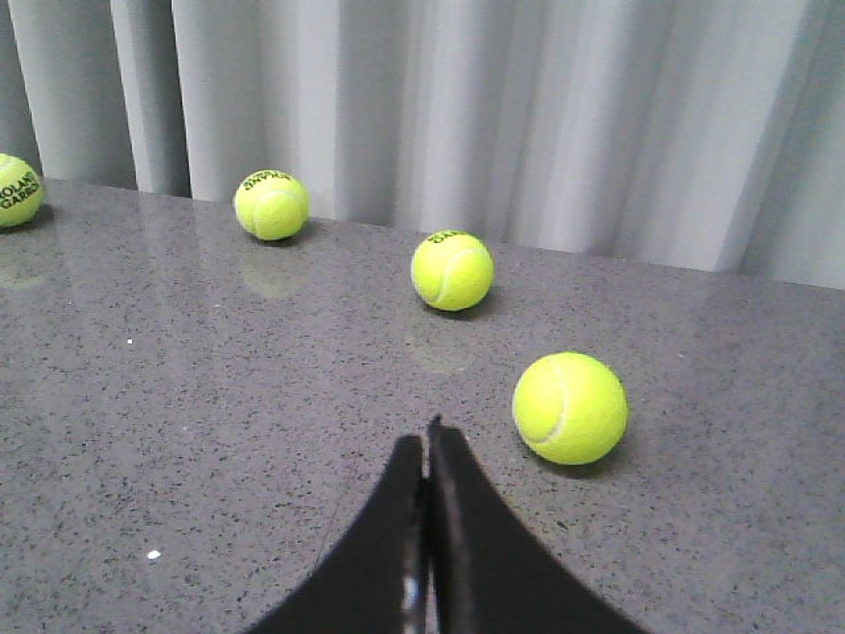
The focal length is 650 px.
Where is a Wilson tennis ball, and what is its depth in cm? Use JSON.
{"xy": [271, 201], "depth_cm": 59.9}
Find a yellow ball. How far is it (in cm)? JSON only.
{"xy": [571, 406], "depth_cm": 36.8}
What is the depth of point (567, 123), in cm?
62.2
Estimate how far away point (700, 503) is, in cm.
38.2
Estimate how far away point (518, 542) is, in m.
0.078
